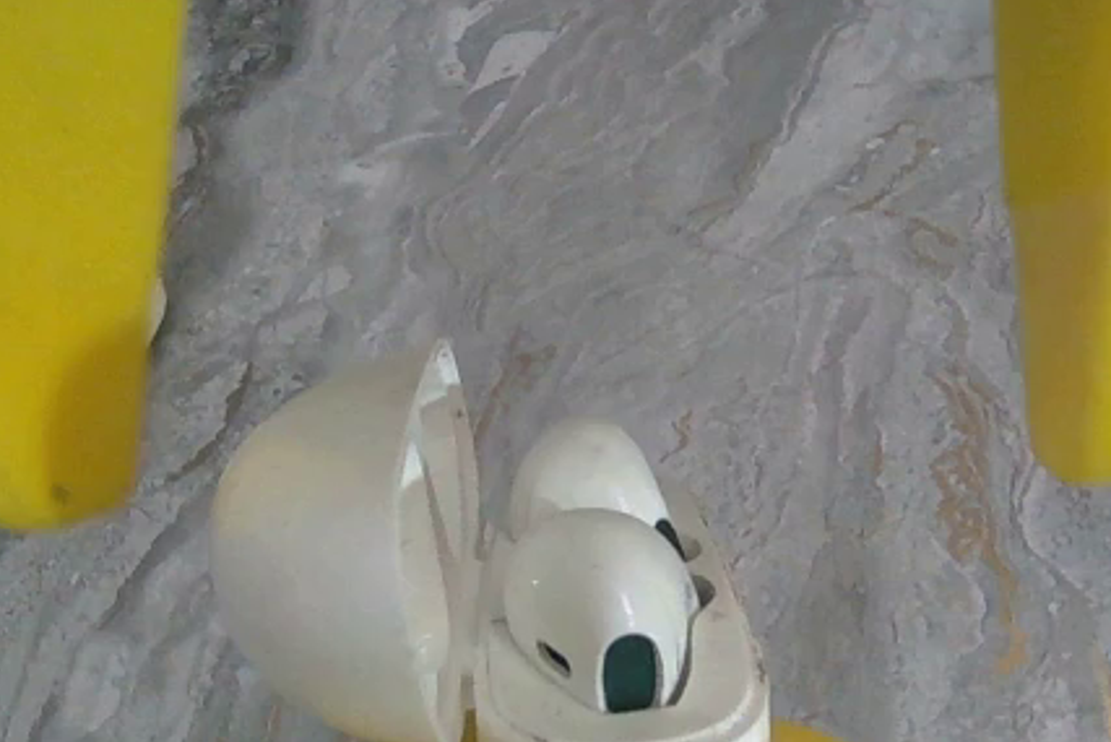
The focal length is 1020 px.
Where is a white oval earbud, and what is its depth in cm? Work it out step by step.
Pixel: (597, 587)
Endpoints: (579, 698), (614, 511)
Size in the image = sqrt((614 - 579)^2 + (698 - 511)^2) = 190 px
Physical size: about 1.3 cm
Distance = focal length * physical size / size in the image = 1020 * 1.3 / 190 = 7.0 cm
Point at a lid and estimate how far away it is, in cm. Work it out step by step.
Pixel: (347, 501)
Endpoints: (344, 373), (344, 730)
Size in the image = 730 - 373 = 357 px
Physical size: about 2.3 cm
Distance = focal length * physical size / size in the image = 1020 * 2.3 / 357 = 6.6 cm
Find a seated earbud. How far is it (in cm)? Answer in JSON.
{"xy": [584, 462], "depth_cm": 7.4}
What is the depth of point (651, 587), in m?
0.07
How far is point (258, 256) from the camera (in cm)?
30.8
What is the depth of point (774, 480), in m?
0.24
